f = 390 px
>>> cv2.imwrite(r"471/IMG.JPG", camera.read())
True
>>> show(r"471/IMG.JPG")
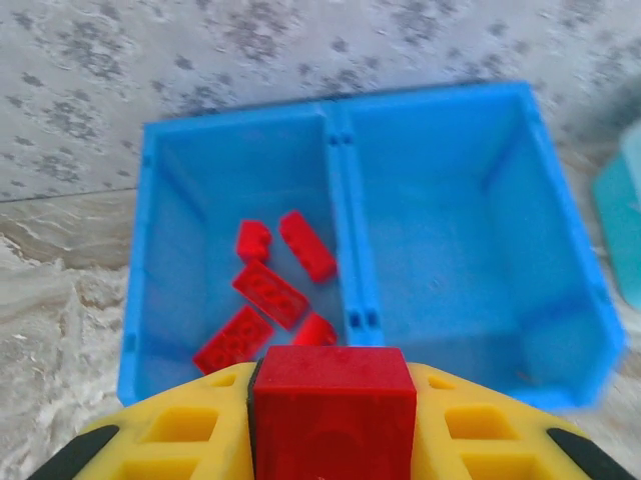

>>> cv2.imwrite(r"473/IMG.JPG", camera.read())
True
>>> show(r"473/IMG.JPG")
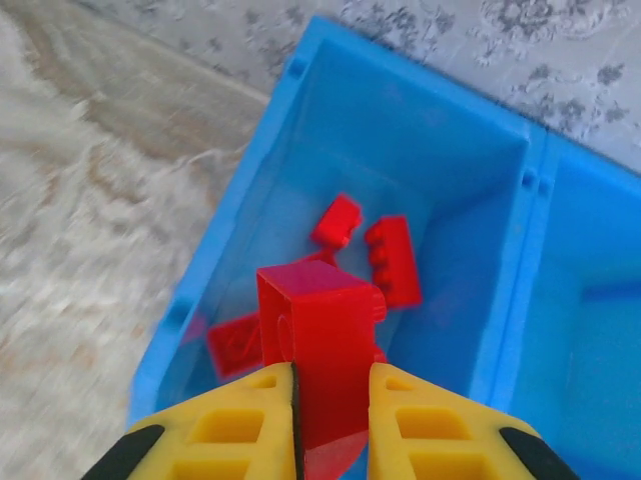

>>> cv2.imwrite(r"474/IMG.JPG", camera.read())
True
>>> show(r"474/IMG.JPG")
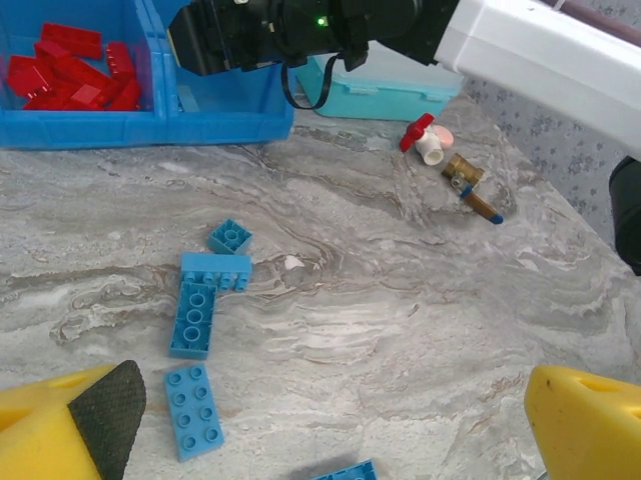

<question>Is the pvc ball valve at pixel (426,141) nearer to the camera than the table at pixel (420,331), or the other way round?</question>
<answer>table</answer>
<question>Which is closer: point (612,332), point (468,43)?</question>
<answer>point (468,43)</answer>
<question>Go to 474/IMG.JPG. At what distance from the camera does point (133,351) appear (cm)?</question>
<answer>32.3</answer>
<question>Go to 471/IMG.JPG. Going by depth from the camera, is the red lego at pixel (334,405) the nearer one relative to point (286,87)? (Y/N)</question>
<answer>Y</answer>
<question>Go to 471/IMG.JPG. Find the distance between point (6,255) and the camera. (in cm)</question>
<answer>39.9</answer>
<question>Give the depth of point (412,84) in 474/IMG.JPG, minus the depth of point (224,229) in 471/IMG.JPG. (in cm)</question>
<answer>23.0</answer>
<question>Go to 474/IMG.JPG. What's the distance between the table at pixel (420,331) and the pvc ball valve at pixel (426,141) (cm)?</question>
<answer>32.1</answer>
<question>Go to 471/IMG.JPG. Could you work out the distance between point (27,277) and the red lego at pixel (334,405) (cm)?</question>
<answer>43.8</answer>
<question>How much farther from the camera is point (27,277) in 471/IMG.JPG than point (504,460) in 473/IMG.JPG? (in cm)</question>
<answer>33.5</answer>
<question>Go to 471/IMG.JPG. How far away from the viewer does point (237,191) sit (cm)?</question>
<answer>39.2</answer>
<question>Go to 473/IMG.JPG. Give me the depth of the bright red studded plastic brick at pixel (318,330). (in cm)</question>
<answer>8.6</answer>
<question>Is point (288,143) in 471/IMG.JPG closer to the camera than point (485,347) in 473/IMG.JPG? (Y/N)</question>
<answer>N</answer>
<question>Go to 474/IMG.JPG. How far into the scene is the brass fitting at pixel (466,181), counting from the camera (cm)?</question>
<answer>61.2</answer>
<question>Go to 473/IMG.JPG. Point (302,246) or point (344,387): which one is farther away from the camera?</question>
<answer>point (302,246)</answer>
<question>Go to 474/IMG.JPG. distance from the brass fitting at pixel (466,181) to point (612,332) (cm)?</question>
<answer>29.5</answer>
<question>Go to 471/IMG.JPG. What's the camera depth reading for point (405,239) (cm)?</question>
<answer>37.5</answer>
